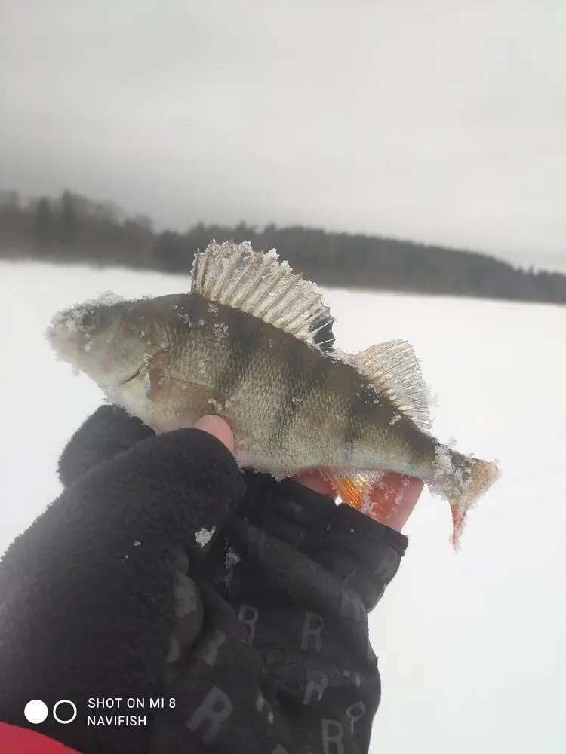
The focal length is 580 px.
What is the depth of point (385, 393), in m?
0.290
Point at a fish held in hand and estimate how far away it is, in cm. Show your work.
Position in the image: (270, 380)
Edges: (65, 311), (496, 476)
Apparent size = sqrt((496 - 65)**2 + (476 - 311)**2) = 462 px
Actual size ~ 22.0 cm
Distance from the camera = focal length * actual size / apparent size = 580 * 22.0 / 462 = 27.6 cm
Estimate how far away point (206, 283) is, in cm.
28.0
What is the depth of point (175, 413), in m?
0.273
